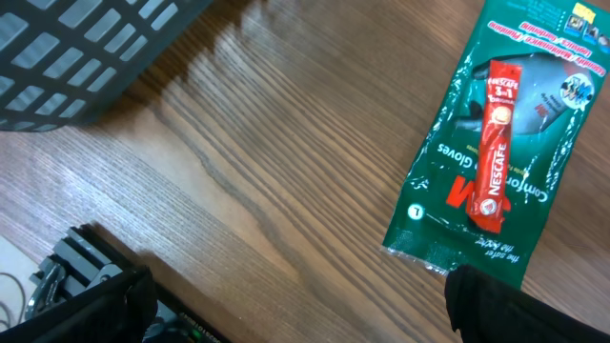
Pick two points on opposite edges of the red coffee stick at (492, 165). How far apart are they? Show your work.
Real size: about 15.5 cm
Edge pixels: (483, 229), (509, 64)
Size in pixels = sqrt((509 - 483)^2 + (229 - 64)^2) = 167 px
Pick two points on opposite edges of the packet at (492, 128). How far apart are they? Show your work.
Real size: about 12.8 cm
Edge pixels: (440, 107), (568, 160)
Size in pixels = sqrt((568 - 440)^2 + (160 - 107)^2) = 139 px
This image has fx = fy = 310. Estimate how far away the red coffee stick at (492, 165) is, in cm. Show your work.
Distance = focal length * real size / size in pixels = 310 * 15.5 / 167 = 28.8 cm
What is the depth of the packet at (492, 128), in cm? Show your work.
Distance = focal length * real size / size in pixels = 310 * 12.8 / 139 = 28.5 cm
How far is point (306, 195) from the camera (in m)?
0.299
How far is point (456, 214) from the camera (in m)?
0.282
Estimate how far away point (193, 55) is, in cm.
30.3
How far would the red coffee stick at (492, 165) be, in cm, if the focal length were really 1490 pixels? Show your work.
Distance = focal length * real size / size in pixels = 1490 * 15.5 / 167 = 138.3 cm
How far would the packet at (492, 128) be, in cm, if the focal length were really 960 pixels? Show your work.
Distance = focal length * real size / size in pixels = 960 * 12.8 / 139 = 88.4 cm
